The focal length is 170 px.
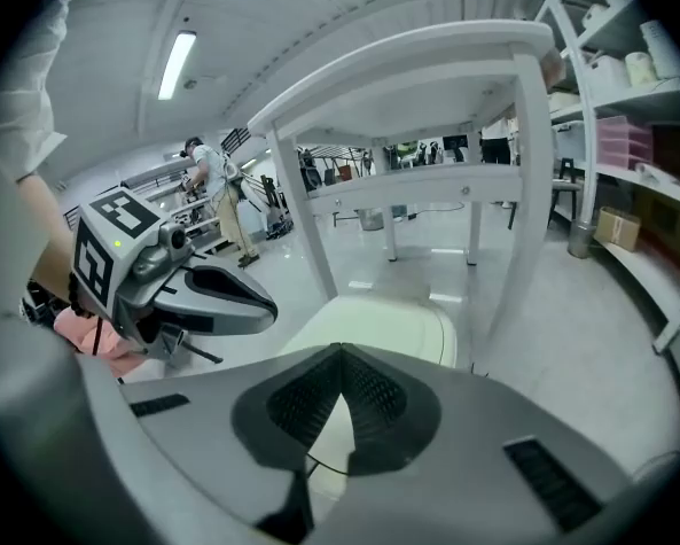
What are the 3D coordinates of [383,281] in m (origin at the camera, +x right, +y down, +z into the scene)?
(0.265, 0.057, 1.034)

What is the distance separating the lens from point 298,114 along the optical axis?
0.267m

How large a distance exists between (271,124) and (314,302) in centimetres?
90.2

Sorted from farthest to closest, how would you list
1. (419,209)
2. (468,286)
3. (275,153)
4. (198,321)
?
(419,209) > (468,286) > (275,153) > (198,321)

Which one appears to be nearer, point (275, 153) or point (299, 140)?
point (275, 153)

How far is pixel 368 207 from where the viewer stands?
1.130 feet

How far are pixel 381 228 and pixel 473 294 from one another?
4.149ft

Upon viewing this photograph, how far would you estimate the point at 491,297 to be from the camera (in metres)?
0.680

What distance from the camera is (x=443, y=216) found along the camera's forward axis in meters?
1.730

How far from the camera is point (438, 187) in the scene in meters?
0.255

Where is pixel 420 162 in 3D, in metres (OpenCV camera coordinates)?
(2.343, -3.179, 4.192)

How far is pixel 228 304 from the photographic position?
13.8 centimetres

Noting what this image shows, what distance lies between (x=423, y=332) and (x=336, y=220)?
8.333 feet

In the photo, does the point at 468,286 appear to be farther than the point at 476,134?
Yes

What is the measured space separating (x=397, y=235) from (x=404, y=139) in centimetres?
93.9

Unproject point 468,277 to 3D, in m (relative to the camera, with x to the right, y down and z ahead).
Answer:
(0.723, 0.036, 0.845)

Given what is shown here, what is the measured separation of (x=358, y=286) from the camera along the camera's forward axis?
3.501 feet

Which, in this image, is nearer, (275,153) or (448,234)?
(275,153)

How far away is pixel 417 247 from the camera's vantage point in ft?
4.205

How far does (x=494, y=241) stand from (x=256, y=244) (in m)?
3.020

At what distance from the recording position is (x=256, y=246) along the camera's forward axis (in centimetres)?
257.0

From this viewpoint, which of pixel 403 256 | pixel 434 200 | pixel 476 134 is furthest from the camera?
pixel 403 256

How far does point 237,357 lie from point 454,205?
271.6 cm
